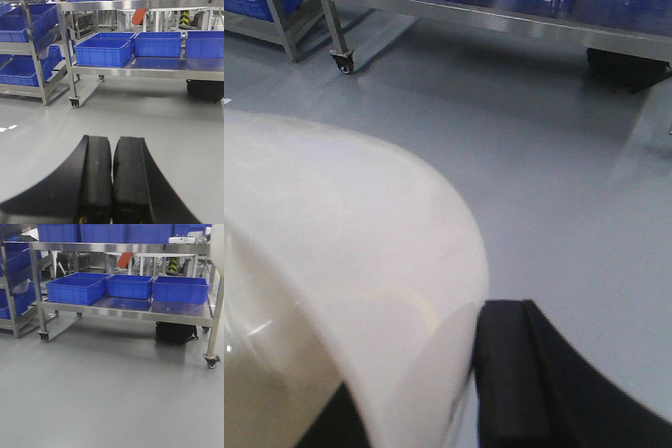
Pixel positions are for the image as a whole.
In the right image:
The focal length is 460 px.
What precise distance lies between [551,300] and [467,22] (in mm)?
948

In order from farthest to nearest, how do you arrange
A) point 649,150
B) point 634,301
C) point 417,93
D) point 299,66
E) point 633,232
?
point 299,66
point 417,93
point 649,150
point 633,232
point 634,301

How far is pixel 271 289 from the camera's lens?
198 millimetres

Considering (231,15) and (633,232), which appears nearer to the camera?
(633,232)

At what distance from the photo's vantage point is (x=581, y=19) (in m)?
1.405

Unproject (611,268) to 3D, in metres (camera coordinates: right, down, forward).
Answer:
(0.440, 0.119, 1.250)

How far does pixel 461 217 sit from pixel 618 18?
1447 mm

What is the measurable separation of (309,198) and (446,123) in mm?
1621

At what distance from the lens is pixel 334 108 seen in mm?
1841

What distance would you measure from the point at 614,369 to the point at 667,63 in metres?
1.128

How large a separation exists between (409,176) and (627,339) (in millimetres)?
1093

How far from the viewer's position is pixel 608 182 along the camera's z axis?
1.451 meters

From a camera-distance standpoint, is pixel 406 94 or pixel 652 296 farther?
pixel 406 94

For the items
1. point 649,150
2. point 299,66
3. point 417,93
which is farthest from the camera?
point 299,66

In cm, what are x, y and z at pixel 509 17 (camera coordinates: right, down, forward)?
(19.4, -65.5, 145.0)

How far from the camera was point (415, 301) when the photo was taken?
127mm

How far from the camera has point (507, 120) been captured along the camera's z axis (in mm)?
1694

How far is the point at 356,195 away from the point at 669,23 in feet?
4.895

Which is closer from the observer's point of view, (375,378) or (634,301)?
(375,378)

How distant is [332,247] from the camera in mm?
132

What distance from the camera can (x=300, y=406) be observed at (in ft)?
0.628

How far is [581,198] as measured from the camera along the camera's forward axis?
141.8cm

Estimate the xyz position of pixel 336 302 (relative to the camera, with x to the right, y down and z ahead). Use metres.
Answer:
(-0.038, 0.027, 0.161)
